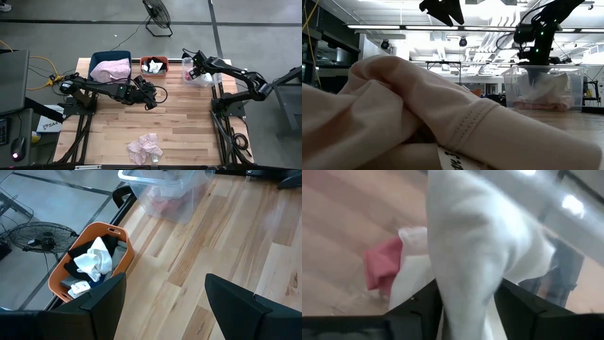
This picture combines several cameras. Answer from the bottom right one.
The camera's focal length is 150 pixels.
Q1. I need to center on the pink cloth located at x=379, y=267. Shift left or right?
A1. Left

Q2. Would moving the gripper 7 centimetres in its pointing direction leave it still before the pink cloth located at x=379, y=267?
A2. No

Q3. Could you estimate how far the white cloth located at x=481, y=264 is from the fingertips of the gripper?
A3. 3.4 centimetres

